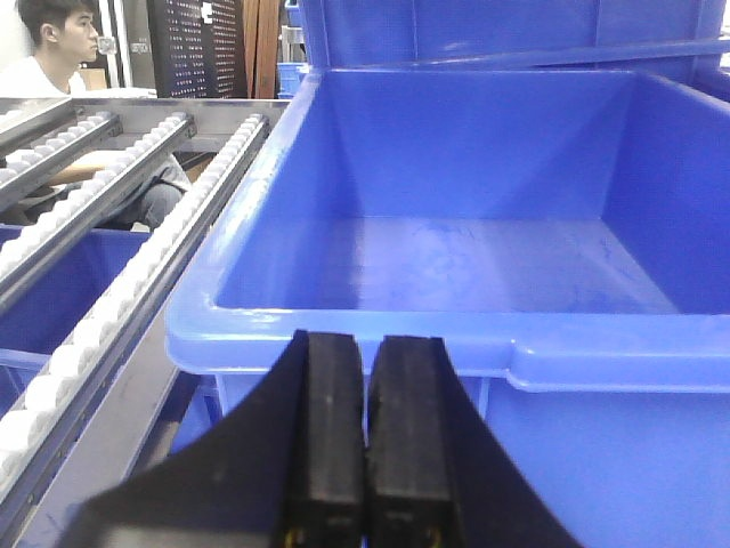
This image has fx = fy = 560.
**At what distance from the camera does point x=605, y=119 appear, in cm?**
59.8 cm

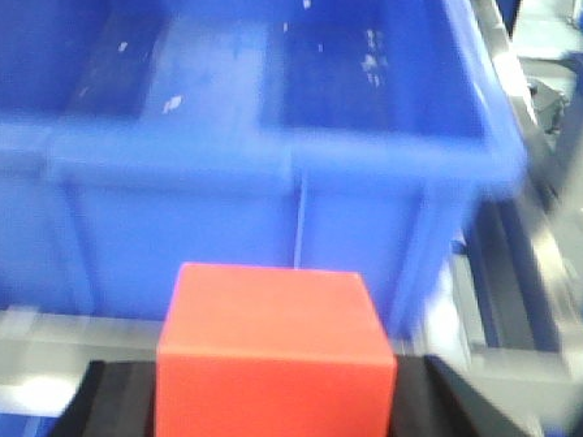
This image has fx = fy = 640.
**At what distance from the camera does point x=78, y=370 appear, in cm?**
45.0 cm

